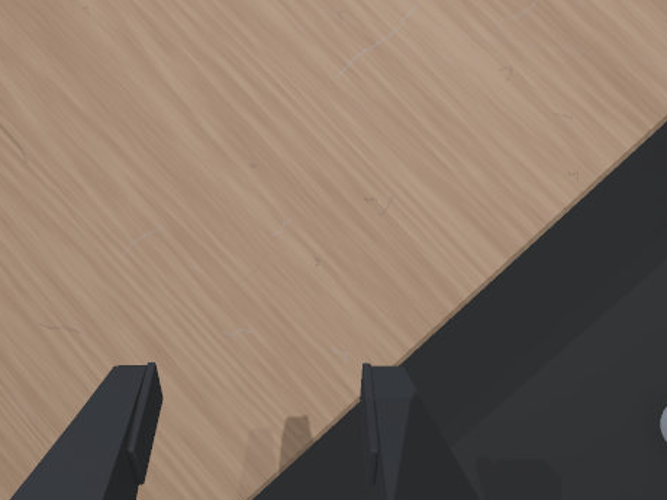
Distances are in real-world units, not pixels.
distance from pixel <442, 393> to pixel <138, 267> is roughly 897mm
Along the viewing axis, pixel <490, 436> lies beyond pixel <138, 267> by 817mm.
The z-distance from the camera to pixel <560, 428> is 1066mm.
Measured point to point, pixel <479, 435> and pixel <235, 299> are 917mm apart.
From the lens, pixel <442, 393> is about 1091mm away.
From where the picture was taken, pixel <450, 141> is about 244mm away.
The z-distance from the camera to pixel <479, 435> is 1086mm.
